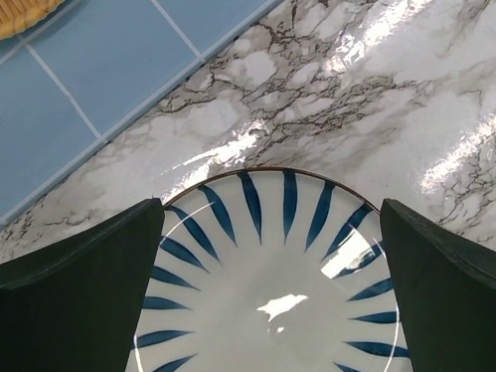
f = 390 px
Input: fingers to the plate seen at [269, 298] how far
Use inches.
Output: About 5.1 inches straight-line.
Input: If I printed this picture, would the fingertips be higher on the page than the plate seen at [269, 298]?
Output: Yes.
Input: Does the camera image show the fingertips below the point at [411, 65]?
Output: Yes.
